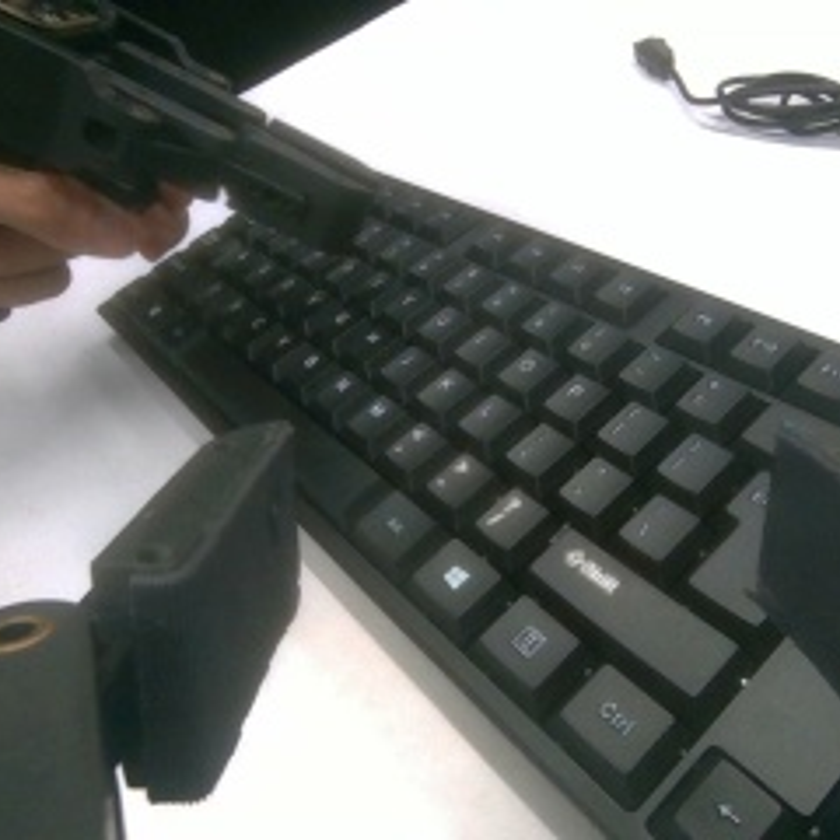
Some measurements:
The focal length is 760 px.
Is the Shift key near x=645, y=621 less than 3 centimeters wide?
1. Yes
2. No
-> 1
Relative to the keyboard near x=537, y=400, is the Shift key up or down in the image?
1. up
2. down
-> 2
